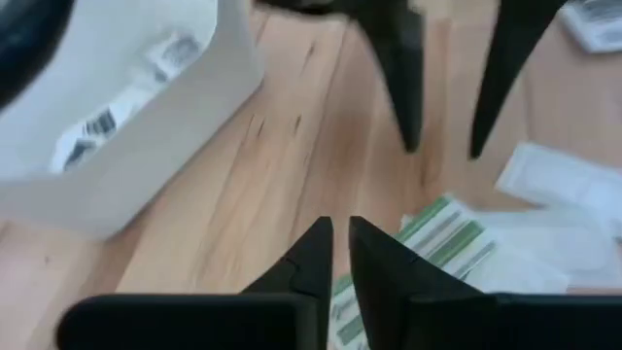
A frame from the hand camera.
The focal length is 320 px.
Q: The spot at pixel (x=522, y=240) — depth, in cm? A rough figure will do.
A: 15 centimetres.
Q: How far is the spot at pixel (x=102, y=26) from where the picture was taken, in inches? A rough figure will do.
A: 11 inches.
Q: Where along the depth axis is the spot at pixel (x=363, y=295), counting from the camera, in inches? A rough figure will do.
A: 3 inches.
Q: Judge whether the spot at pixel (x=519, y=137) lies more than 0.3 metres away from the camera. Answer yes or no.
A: No.
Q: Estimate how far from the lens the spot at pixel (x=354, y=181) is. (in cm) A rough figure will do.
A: 19 centimetres.
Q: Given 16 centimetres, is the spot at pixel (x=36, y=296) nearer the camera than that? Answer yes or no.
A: No.
